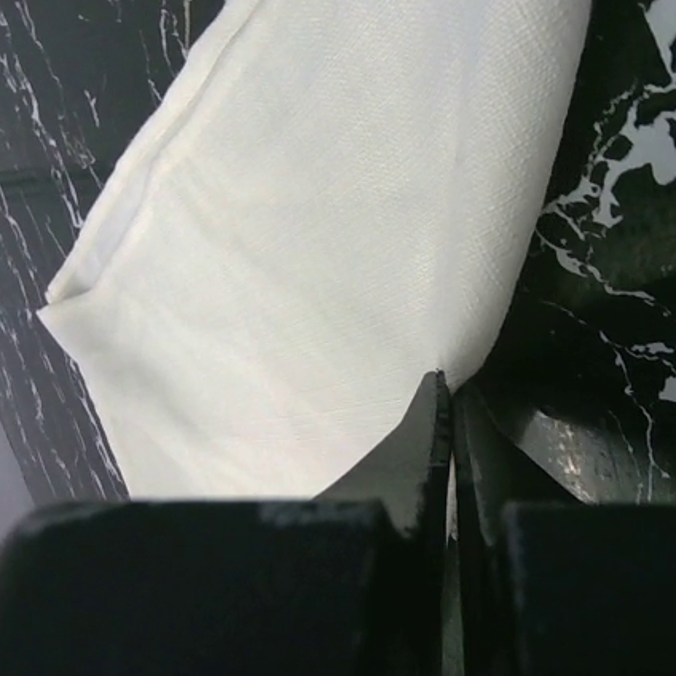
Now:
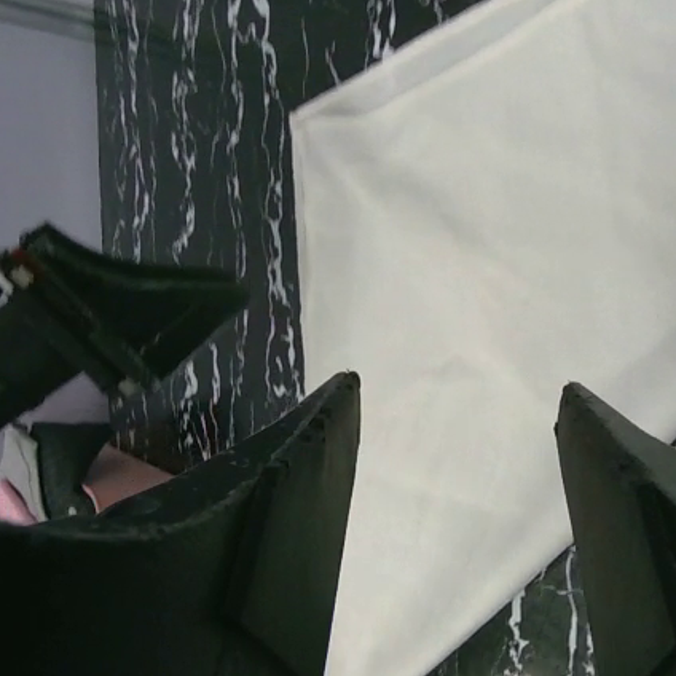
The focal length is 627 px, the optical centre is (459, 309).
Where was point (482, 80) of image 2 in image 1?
[147, 256]
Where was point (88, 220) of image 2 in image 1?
out of view
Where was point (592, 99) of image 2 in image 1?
[224, 278]
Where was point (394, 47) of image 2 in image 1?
[83, 219]
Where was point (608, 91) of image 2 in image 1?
[231, 269]
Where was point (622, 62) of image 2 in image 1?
[229, 236]
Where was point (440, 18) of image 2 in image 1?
[99, 186]
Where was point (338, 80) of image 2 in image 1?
[64, 255]
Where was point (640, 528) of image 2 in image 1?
on the gripper
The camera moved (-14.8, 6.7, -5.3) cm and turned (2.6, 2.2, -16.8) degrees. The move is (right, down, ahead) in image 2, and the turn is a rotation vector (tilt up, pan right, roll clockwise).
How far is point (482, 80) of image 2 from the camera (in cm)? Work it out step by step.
Match in image 1: (147, 256)
Lens distortion: small
Without the rotation = (147, 256) rotated by (-2.6, -2.2, 16.8) degrees = (144, 191)
Disparity in x = 144 - 482 = -338 px
Pixels from centre = 144 - 459 = -315 px
Depth = (focal length × move right - pixels from centre × move ahead) / disparity = (627 × (-14.8) - (-315) × (-5.3)) / (-338) = (-9279.6 - 1669.5) / (-338) = -10949.1 / (-338) = 32.4 cm
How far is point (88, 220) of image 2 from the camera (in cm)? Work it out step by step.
Match in image 1: out of view, so can't triangulate
Estimated depth ≈ 76.5 cm
